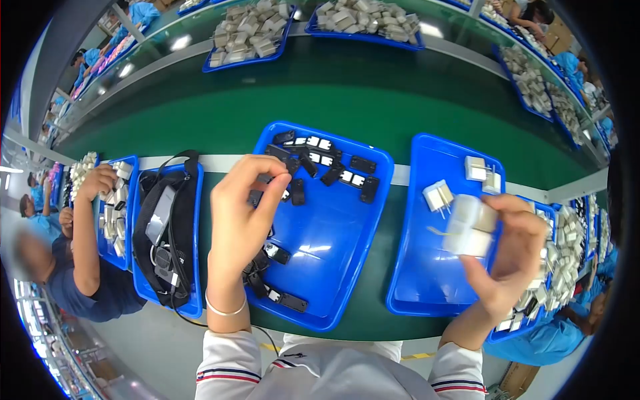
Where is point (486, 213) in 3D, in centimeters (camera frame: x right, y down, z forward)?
(14.1, 1.4, 11.9)

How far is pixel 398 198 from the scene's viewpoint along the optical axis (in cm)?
35.1

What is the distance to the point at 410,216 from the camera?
0.315m

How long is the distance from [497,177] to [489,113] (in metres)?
1.077

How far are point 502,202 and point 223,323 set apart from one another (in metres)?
0.373

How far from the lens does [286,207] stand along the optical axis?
36.0cm

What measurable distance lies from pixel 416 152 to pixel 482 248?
0.243 metres

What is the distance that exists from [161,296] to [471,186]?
71.6cm

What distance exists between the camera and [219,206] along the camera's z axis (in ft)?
0.568

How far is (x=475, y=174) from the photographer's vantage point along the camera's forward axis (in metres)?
0.303

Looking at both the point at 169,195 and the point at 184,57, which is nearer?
the point at 169,195

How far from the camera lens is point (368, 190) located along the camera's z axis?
1.133 feet

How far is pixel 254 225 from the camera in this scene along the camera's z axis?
179mm

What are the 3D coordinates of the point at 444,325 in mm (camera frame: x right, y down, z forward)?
(247, 239, 261)

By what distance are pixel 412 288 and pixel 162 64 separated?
4.288 ft

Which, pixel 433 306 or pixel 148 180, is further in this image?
pixel 148 180

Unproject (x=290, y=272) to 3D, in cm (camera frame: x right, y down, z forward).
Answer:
(-3.6, 13.2, 33.9)

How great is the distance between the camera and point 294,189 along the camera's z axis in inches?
14.26

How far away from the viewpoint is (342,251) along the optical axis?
0.341 meters

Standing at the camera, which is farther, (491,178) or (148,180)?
(148,180)

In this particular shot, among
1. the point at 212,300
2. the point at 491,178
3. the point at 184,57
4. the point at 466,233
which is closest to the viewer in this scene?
the point at 466,233

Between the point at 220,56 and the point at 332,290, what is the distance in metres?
0.633

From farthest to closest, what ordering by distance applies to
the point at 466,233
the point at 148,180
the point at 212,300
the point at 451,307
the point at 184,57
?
the point at 184,57, the point at 148,180, the point at 451,307, the point at 212,300, the point at 466,233
